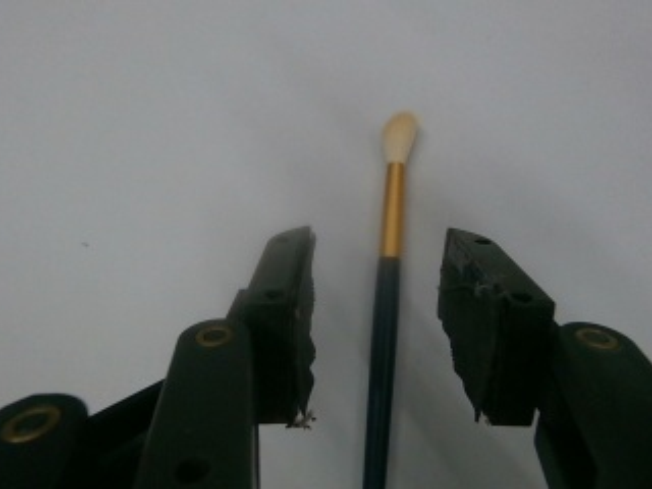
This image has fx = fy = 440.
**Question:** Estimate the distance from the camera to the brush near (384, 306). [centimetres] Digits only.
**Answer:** 14.1

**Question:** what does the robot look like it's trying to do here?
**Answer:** pick up the brush

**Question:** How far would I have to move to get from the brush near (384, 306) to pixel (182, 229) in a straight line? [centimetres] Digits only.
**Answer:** 7.6

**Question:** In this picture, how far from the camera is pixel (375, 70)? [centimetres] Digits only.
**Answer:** 17.7

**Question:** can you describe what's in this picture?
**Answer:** a slim brush with a dark blue handle, gold ferrule and cream bristles lies on a plain whitish surface between two black gripper jaws.

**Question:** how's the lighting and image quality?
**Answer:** it's fairly dim and a bit soft and grainy, but the main things are still easy to make out.

